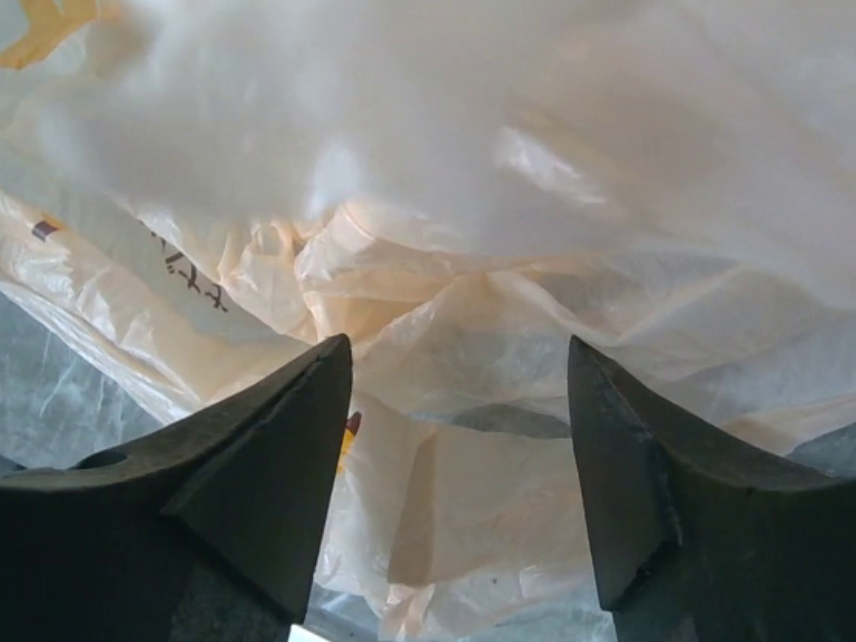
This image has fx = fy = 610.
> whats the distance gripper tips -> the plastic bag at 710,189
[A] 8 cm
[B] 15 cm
A
